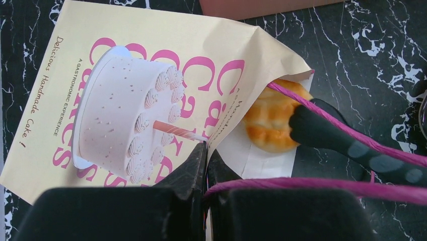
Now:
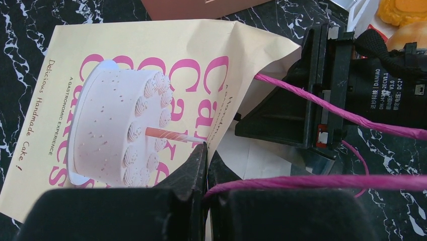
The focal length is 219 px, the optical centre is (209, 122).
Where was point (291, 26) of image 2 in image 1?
[355, 36]
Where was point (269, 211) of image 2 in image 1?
on the gripper
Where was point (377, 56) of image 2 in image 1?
moved
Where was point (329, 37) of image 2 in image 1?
moved
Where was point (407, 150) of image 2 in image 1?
out of view
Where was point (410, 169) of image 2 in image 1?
out of view
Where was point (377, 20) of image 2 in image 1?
out of view
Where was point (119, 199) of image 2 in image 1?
on the gripper
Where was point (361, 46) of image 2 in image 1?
moved
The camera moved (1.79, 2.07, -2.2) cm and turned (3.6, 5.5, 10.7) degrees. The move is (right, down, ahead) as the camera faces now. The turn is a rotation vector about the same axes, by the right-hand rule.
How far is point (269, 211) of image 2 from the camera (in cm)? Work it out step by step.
Match in image 1: it moves with the camera, so can't triangulate
Estimated depth: about 3.2 cm
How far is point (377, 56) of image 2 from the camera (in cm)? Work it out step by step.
Match in image 1: it moved, so can't triangulate
Estimated depth: about 15.6 cm
